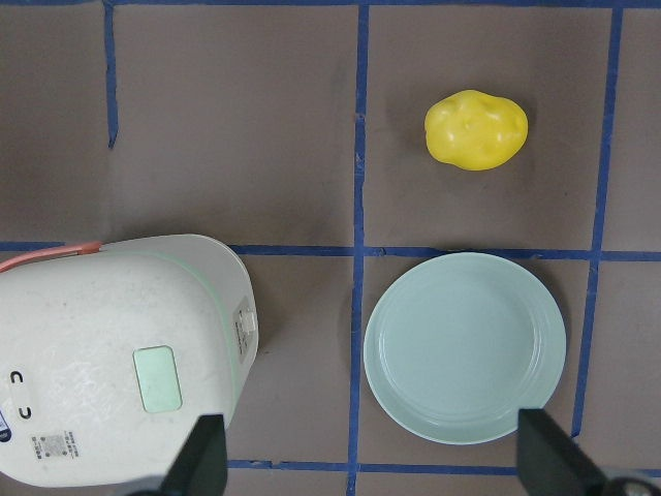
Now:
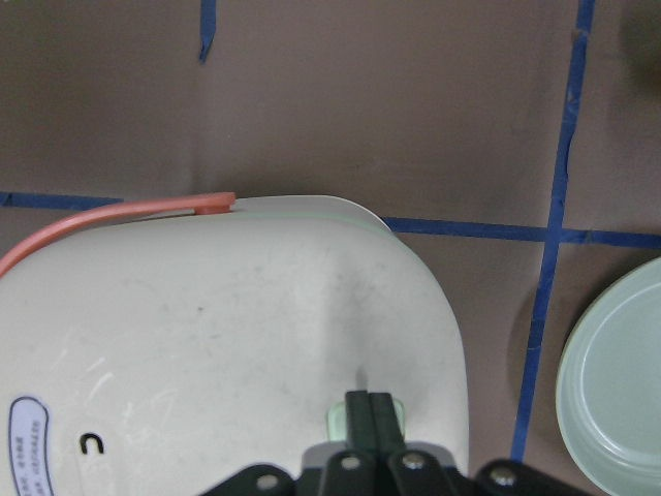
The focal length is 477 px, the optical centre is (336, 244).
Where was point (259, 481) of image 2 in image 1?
on the gripper
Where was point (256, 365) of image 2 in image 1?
[94, 331]
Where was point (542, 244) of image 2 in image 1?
[352, 258]
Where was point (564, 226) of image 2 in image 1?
[365, 245]
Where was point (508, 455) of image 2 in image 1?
[348, 410]
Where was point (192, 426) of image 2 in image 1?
[65, 364]
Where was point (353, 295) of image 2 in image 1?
[140, 293]
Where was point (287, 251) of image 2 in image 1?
[108, 273]
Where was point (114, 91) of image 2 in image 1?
[55, 171]
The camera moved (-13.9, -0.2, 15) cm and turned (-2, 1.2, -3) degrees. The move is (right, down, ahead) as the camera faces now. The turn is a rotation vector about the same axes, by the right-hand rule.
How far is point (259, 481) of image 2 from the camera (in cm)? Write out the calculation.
Same point in image 1: it moves with the camera, so can't triangulate
Depth ≈ 10.4 cm
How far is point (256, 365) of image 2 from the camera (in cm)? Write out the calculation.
Same point in image 1: (94, 331)
Lens distortion: small
With the camera's turn undone = (94, 331) rotated by (2, -1.2, 3) degrees = (79, 302)
Parallax in x = 79 − 256 = -177 px
Pixels from centre = 79 − 336 = -257 px
Depth = (focal length × move right − pixels from centre × move ahead) ÷ parallax = (477 × (-13.9) − (-257) × 15) ÷ (-177) = (-6630.3 − (-3855)) ÷ (-177) = -2775.3 ÷ (-177) = 15.7 cm
